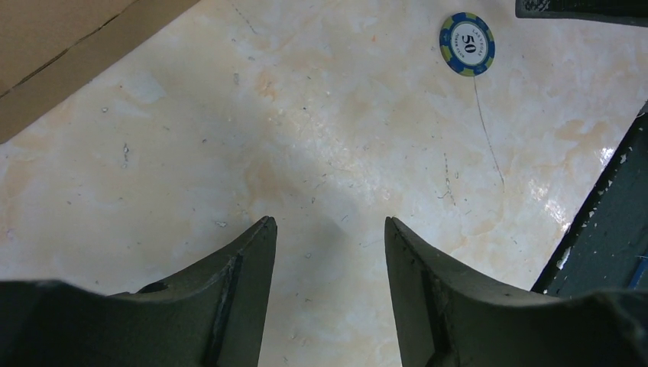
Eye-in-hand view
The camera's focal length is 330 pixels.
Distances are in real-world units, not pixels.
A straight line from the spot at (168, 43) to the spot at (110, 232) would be 9.0 centimeters long.
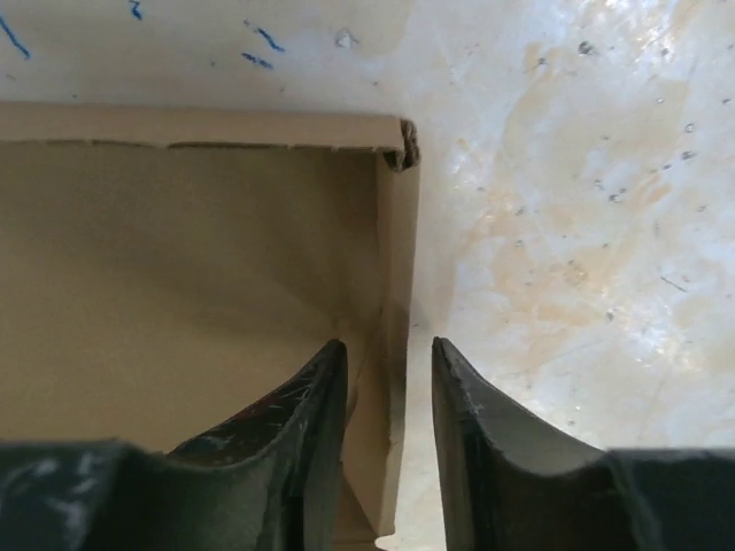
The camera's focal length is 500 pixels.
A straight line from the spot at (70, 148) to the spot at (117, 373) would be 7.3 centimeters long.
